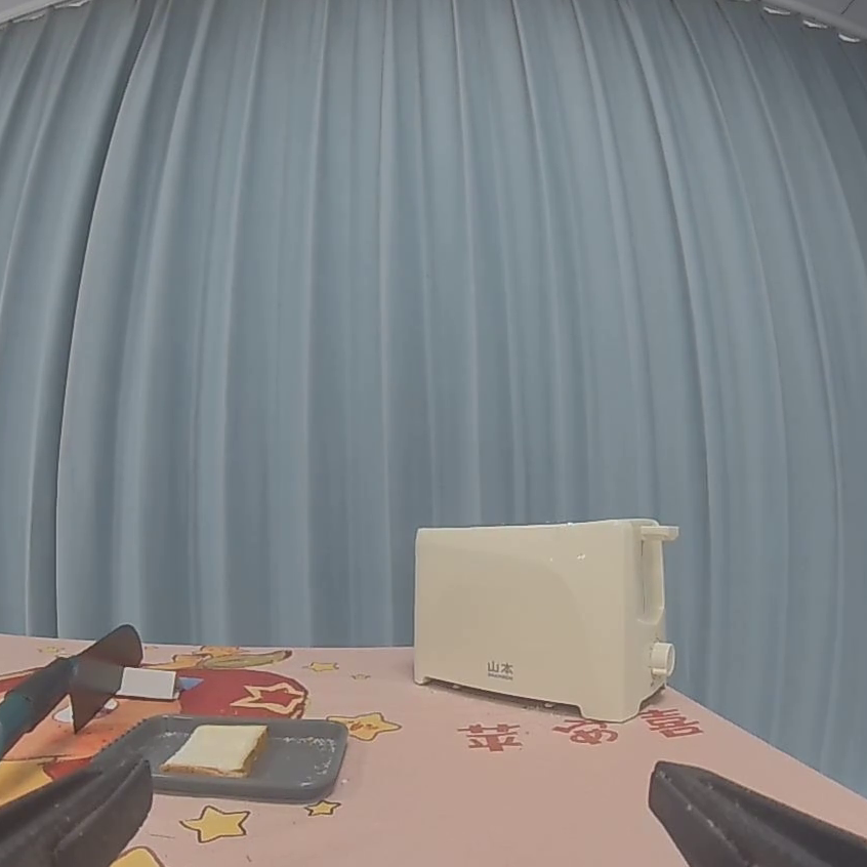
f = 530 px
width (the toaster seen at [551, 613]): 15.1 cm
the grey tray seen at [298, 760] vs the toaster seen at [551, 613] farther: The toaster
